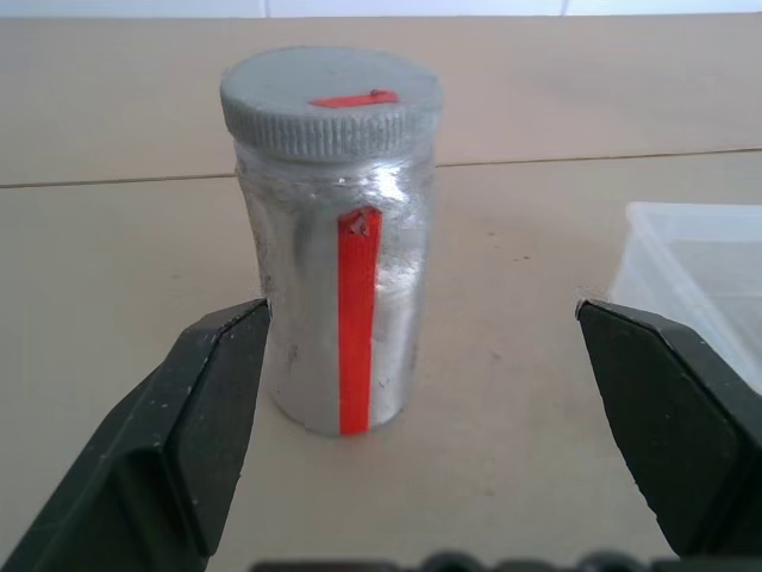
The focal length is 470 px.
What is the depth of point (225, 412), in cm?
7.5
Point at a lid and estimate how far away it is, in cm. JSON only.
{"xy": [332, 103], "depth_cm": 9.6}
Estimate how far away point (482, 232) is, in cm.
24.4
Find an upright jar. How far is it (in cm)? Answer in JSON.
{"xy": [339, 311], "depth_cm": 12.1}
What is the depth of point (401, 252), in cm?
11.6
